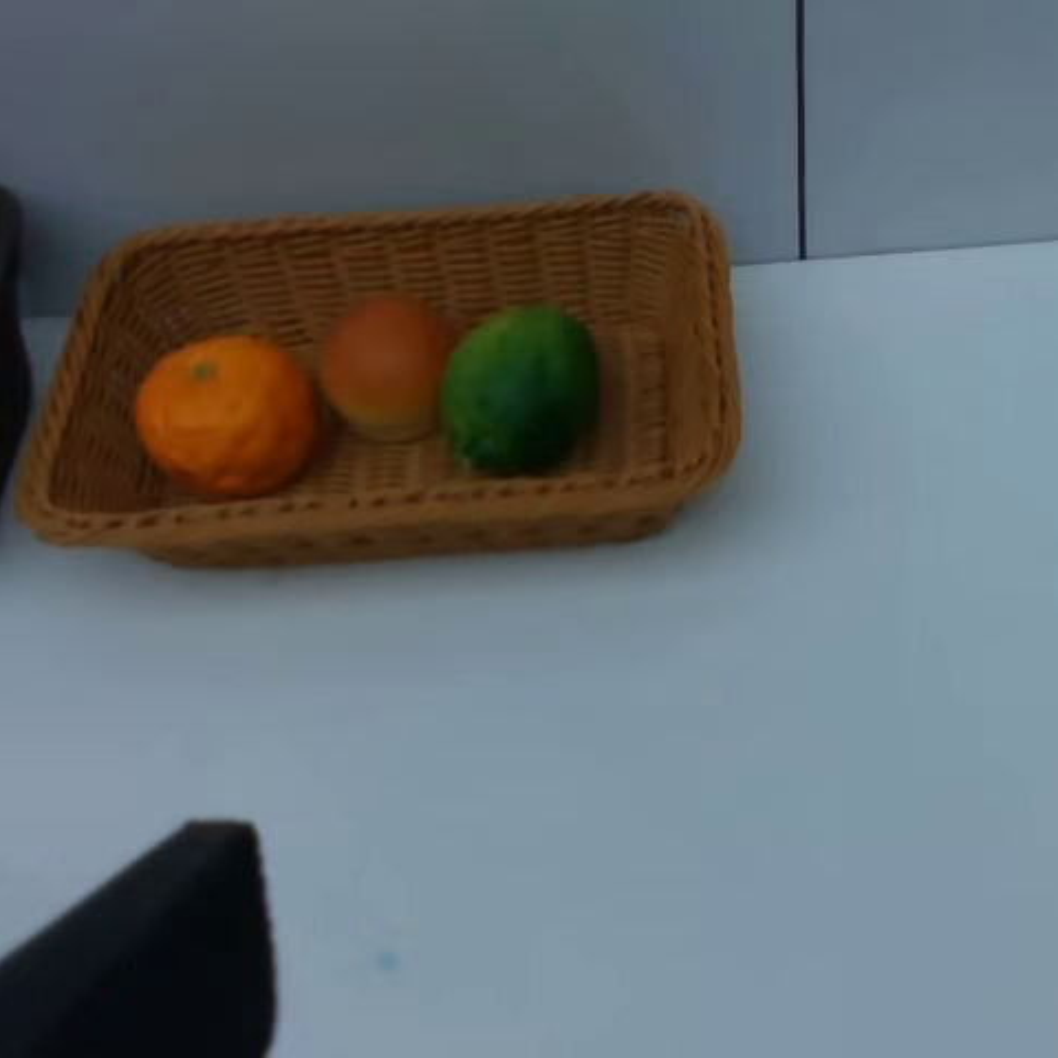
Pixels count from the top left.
Report the depth value at the tan basket. Give it in millimetres.
649
What's the overall length of the tan basket in millimetres?
297
